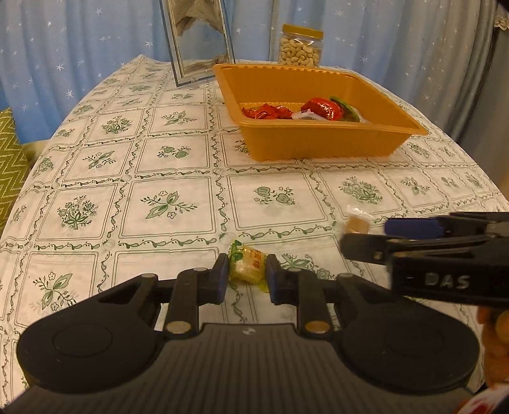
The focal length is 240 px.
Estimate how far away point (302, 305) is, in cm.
7.4
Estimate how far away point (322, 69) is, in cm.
36.6
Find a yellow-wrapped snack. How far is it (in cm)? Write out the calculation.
Pixel: (246, 260)
Opposite edges: (245, 281), (248, 246)
Span in pixels = √((248 - 245)² + (281 - 246)²) = 35 px
True span ≈ 2.3 cm
Depth = focal length · true span / span in pixels = 240 · 2.3 / 35 = 15.8 cm
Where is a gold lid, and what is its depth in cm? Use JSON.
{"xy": [299, 31], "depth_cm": 39.9}
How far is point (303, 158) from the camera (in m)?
0.276
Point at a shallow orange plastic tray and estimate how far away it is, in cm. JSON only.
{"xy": [246, 85], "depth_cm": 35.7}
